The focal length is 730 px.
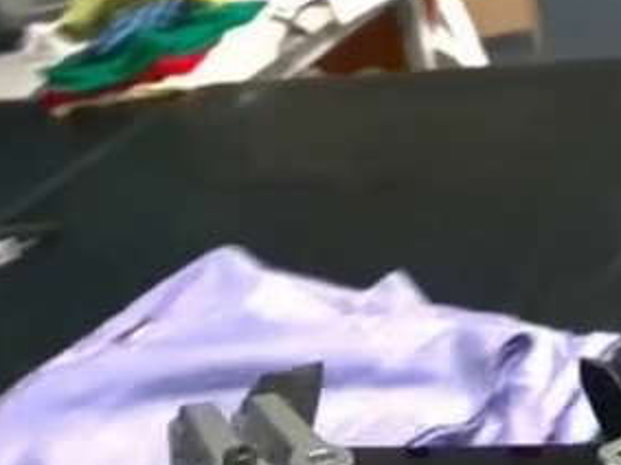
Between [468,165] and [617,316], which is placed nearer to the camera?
[617,316]

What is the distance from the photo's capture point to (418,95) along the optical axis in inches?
25.03

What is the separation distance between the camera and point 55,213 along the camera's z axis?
27.38 inches

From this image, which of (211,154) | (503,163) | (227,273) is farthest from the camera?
(211,154)

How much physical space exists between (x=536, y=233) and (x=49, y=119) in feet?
2.470

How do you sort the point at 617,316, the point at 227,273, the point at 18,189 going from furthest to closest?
the point at 18,189, the point at 227,273, the point at 617,316

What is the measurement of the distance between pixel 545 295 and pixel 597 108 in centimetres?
20.7

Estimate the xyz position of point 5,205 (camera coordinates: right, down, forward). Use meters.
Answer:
(-0.295, -0.028, 0.758)

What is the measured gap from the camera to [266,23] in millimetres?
1037

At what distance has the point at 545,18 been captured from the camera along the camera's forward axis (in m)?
2.974

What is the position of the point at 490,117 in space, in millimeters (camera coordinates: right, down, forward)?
(142, -91, 555)

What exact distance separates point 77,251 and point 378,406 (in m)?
0.364

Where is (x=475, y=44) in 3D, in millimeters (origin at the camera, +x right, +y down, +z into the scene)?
(307, -350, 1305)

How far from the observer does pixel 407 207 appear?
48.5 centimetres

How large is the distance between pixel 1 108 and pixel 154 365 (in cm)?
88.1

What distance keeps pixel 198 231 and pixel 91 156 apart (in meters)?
0.284

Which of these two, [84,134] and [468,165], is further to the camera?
[84,134]

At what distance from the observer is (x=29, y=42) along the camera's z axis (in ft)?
4.609

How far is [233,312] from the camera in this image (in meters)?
0.394

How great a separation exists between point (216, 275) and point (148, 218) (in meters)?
0.216

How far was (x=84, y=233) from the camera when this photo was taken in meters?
0.635

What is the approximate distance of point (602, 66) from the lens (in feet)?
1.835

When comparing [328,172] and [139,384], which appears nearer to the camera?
[139,384]
